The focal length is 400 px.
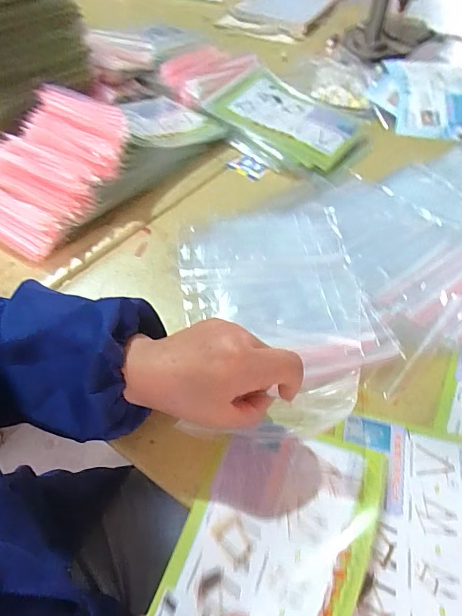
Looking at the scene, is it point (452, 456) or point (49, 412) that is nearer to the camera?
point (49, 412)

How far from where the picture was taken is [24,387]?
0.30m

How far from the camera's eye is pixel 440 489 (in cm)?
33.0

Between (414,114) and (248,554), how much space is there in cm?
74.2

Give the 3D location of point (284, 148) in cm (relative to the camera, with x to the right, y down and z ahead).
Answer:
(7.7, -22.7, 64.9)

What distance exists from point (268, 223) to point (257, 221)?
0.02m

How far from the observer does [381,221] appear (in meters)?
0.56

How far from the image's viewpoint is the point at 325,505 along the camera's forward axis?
0.31 metres

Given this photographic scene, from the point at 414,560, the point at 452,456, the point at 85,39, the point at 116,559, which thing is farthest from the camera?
the point at 85,39

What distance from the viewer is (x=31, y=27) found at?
1.964 feet

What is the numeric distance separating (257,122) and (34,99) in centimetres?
32.3

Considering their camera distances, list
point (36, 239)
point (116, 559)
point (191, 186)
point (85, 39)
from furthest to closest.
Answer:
point (85, 39), point (191, 186), point (36, 239), point (116, 559)

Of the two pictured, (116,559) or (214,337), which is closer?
(214,337)

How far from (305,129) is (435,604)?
639mm

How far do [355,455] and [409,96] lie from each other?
0.67m

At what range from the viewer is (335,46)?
95.2 cm

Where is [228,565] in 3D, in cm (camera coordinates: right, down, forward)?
(-0.3, 20.2, 28.3)

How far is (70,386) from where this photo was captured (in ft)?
0.98

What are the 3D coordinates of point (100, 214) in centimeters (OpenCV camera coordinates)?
(-17.2, -11.5, 54.4)

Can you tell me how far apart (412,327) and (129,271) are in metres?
0.33

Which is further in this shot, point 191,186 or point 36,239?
point 191,186

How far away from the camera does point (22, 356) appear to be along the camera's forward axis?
0.994 ft

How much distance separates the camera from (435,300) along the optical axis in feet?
1.53
